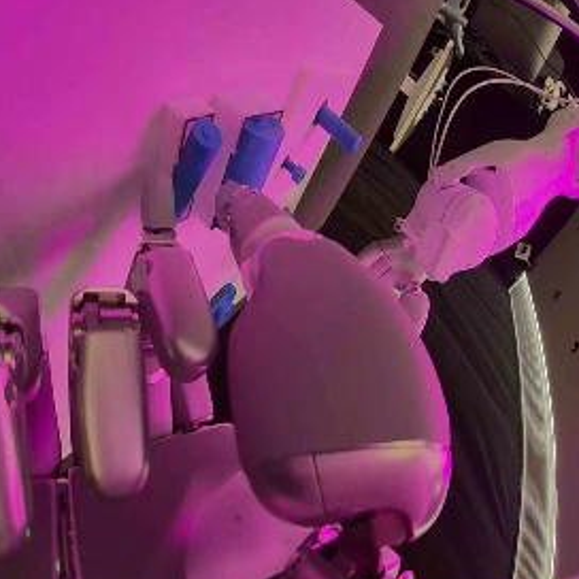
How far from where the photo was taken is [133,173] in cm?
11.1

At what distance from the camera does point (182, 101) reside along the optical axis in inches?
4.32

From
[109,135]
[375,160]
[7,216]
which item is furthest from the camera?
[375,160]

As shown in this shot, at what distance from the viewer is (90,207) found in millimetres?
100

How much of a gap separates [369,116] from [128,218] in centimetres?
48.0

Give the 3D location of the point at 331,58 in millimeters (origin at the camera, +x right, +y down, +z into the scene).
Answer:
(42, -151, 212)

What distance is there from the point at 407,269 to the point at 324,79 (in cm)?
23.6

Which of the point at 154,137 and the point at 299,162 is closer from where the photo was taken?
the point at 154,137

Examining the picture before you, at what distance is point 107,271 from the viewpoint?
0.440 ft

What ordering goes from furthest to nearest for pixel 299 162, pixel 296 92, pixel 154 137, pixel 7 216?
pixel 299 162, pixel 296 92, pixel 154 137, pixel 7 216

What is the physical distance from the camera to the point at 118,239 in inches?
5.05

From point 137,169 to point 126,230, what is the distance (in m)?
0.031

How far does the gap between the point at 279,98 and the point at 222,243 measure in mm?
118

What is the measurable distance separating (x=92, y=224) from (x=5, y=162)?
5.1 centimetres

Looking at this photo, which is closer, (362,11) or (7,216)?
(7,216)

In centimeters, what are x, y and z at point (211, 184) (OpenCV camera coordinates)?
(-4.1, -4.6, 14.8)

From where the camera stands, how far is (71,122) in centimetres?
7.1

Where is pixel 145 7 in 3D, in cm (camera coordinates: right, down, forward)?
(-4.4, -7.7, 7.0)

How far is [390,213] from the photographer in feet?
6.080

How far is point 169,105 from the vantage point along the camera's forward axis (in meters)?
0.105

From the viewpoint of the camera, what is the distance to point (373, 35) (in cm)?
26.3

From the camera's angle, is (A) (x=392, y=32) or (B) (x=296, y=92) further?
(A) (x=392, y=32)

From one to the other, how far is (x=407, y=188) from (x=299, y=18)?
2.300m
